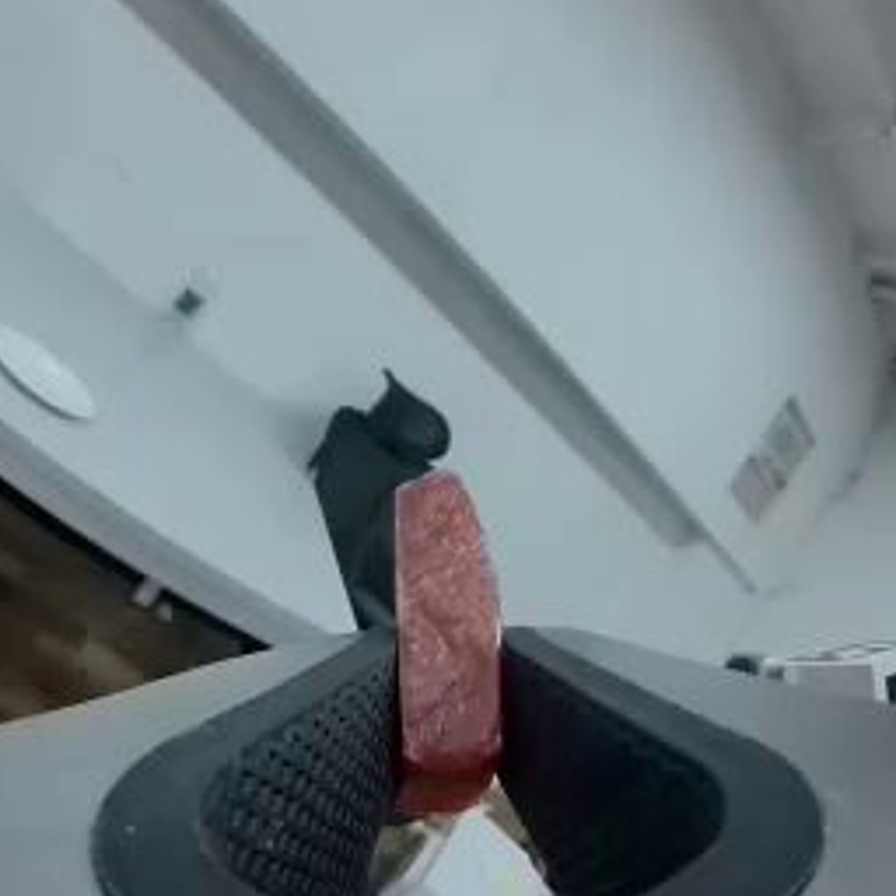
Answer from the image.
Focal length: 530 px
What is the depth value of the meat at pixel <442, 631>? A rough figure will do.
approx. 10 centimeters
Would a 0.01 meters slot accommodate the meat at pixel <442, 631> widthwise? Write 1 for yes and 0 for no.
0
